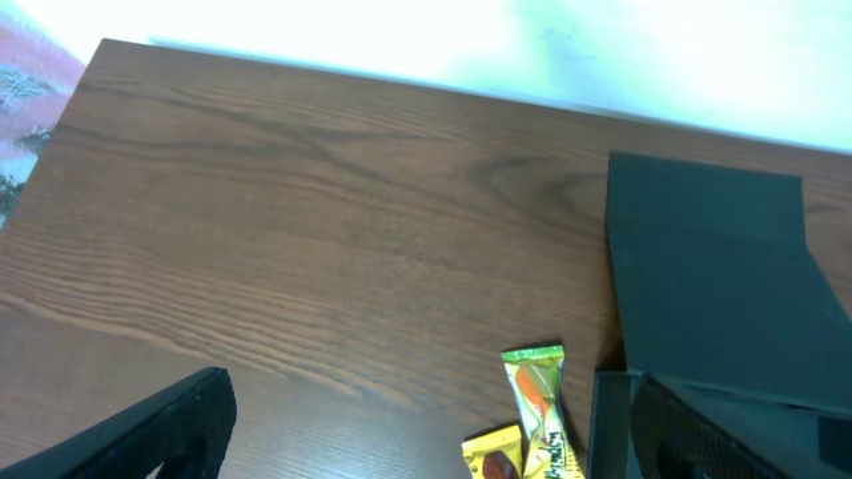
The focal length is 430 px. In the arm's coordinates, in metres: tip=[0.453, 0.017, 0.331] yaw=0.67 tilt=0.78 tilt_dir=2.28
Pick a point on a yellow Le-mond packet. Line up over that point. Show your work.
Yellow Le-mond packet: pixel (493, 450)
Where the gripper would land: (439, 386)
Offset right in the picture ≈ 0.048 m
Offset up in the picture ≈ -0.055 m
Picture right, in the arm's axes = (cos(yaw), sin(yaw)) = (cos(0.67), sin(0.67)) = (0.784, 0.621)
Picture up, in the arm's axes = (-sin(yaw), cos(yaw)) = (-0.621, 0.784)
Move = offset right × picture right + offset up × picture up = 0.048 × (0.784, 0.621) + (-0.055) × (-0.621, 0.784) = (0.072, -0.013) m
Goal = tip + move = (0.453, 0.017) + (0.072, -0.013) = (0.525, 0.004) m
Distance to move = √(0.072² + (-0.013)²) = 0.073 m
Lined up already (within 0.02 m)? 0.073 ≥ 0.02, so no
